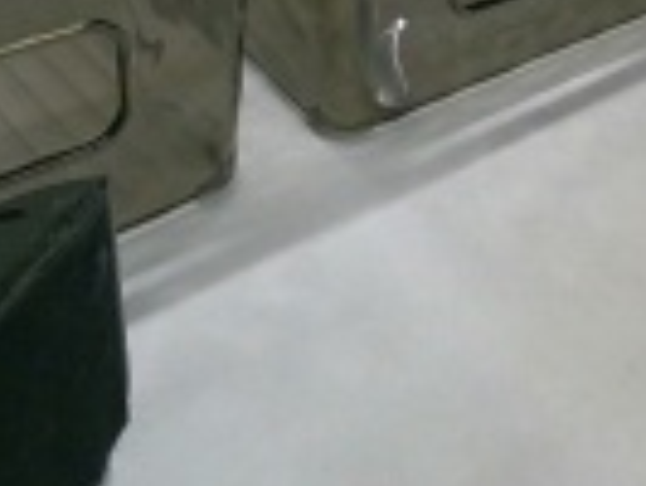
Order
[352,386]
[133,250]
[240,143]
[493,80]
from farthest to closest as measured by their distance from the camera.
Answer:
1. [493,80]
2. [240,143]
3. [133,250]
4. [352,386]

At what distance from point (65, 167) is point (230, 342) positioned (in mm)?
51

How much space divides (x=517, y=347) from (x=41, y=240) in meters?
0.17

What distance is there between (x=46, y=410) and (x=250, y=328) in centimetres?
15.2

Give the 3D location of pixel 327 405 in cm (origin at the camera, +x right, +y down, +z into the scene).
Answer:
(0.2, 3.4, 22.5)

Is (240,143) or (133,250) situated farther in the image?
(240,143)

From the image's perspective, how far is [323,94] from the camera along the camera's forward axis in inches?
10.93

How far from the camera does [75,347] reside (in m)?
0.09

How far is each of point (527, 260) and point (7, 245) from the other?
0.19m

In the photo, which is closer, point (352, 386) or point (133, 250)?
point (352, 386)

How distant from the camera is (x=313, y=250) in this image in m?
0.26

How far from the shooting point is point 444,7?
271mm

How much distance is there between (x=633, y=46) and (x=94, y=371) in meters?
0.28

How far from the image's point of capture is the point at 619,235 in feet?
0.88

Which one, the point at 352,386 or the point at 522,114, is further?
the point at 522,114

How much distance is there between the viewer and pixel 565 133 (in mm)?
296

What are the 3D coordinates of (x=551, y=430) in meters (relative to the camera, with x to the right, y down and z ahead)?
(0.049, 0.040, 0.224)

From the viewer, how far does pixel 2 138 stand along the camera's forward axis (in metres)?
0.27

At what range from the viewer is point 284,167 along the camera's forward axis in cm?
27.6

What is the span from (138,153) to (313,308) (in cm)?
5.2

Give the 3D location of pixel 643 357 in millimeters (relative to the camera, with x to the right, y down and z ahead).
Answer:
(74, 27, 241)

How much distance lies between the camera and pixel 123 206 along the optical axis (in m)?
0.25

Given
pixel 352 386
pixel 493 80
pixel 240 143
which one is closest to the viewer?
pixel 352 386
